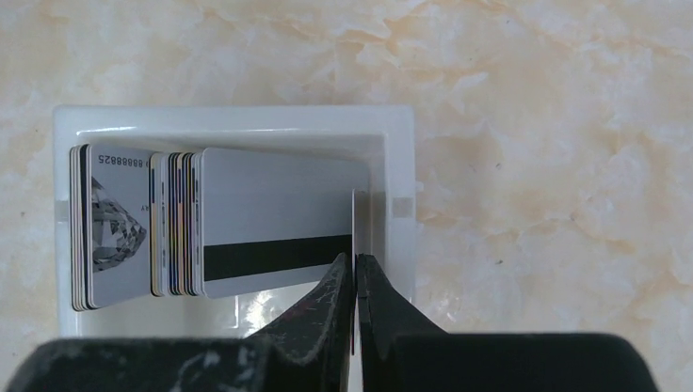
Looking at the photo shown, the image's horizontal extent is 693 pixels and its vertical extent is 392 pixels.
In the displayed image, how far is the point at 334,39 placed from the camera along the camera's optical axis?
0.710 ft

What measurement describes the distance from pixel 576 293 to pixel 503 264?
0.044 meters

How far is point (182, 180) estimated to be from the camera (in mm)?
146

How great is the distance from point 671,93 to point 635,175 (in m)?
0.050

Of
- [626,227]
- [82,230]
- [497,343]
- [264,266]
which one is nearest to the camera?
[497,343]

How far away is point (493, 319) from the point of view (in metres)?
0.214

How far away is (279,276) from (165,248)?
0.140ft

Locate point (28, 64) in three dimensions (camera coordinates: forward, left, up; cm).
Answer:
(21.7, 16.3, 6.8)

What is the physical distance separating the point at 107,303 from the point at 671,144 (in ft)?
0.911

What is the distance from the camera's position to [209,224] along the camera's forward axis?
5.56 inches

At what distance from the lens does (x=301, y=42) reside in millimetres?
217

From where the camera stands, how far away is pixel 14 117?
8.54 inches

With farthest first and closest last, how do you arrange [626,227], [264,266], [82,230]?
[626,227] > [264,266] > [82,230]

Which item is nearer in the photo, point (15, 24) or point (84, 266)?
point (84, 266)

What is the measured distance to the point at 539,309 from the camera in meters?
0.214

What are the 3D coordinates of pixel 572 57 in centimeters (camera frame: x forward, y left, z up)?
(21.5, -12.3, 7.5)

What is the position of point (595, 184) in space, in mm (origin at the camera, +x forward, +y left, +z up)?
(214, -136, 6)

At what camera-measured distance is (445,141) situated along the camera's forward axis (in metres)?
0.215

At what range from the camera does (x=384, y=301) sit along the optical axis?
0.097 m

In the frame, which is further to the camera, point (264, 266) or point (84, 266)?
point (264, 266)

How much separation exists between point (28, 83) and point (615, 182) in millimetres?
314

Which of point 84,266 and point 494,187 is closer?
point 84,266

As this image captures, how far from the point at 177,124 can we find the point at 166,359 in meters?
0.120
